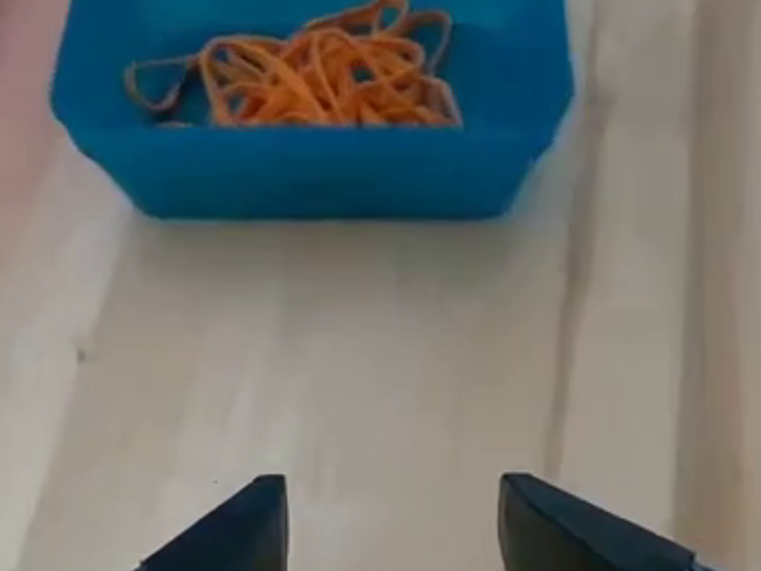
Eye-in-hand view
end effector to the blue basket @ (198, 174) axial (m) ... 0.186
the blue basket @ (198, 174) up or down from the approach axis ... up
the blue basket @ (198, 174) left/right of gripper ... left
